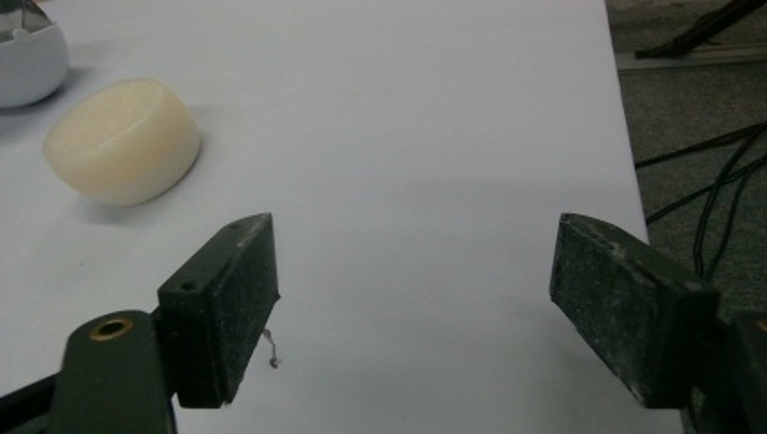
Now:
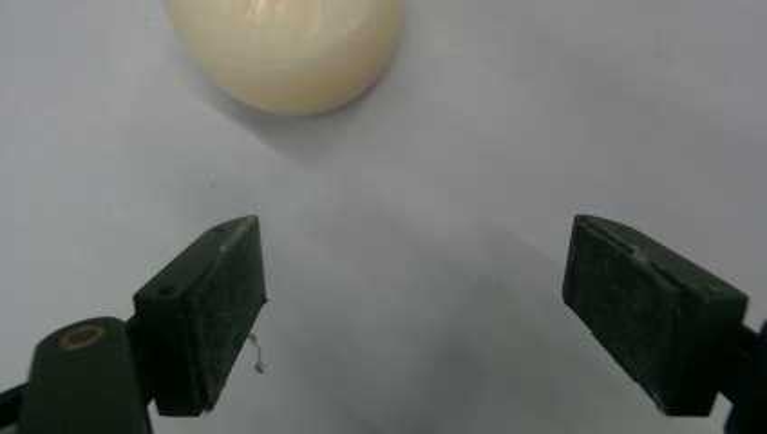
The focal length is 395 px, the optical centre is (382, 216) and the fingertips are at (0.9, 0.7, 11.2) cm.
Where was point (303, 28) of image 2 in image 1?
[127, 104]
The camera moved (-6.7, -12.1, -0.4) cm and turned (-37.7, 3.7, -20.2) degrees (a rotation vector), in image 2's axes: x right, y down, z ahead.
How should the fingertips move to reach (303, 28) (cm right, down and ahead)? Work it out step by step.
Match in image 1: (127, 104)
Lens distortion: small
Corrected for the turn = (127, 104) rotated by (37.7, -3.7, 20.2) degrees = (32, -558)
Parallax in y = -558 - 28 = -586 px
Pixels from centre = -558 - 216 = -774 px
Depth = (focal length * move down - pixels from centre * move ahead) / parallax = (395 * (-12.1) - (-774) * (-0.4)) / (-586) = (-4779.5 - 309.6) / (-586) = -5089.1 / (-586) = 8.7 cm
Right of the camera = (x - centre x) * depth / focal length = (303 - 382) * 8.7 / 395 = -1.7 cm
Down from the camera = (y - centre y) * depth / focal length = (28 - 216) * 8.7 / 395 = -4.1 cm
From the fingertips = (right, down, depth) - fingertips = (-1.7, -4.1, 8.7) - (0.9, 0.7, 11.2) = (-2.6, -4.8, -2.5) cm
Between the fingers? no
